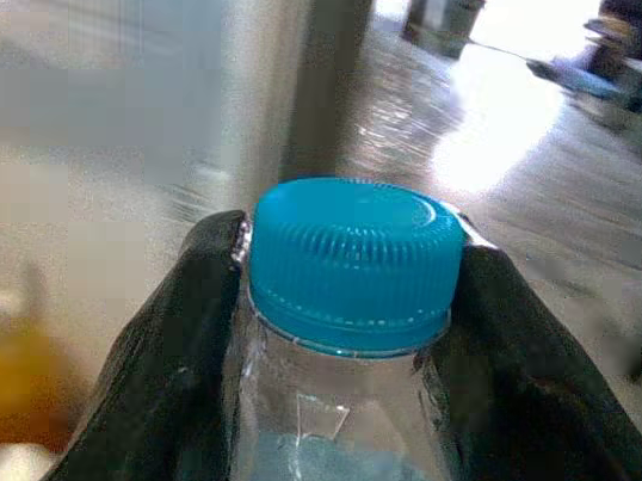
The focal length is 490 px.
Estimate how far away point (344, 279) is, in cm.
6.2
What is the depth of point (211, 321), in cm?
6.2
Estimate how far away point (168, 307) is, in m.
0.064
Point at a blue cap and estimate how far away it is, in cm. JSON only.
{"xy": [353, 261], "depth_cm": 6.2}
